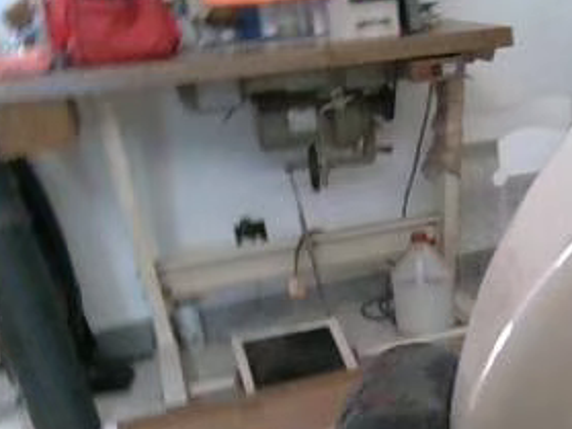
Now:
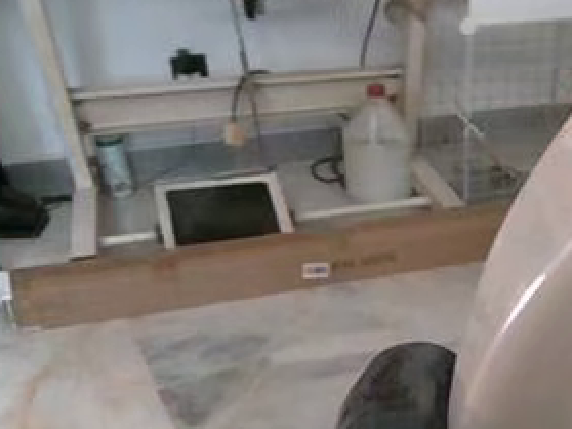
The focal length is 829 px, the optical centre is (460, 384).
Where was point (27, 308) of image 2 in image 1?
out of view
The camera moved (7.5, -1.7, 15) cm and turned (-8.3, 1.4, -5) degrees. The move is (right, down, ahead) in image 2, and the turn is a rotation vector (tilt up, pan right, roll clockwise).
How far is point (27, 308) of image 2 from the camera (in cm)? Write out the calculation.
Match in image 1: out of view, so can't triangulate
Depth by eye ~ 137.5 cm
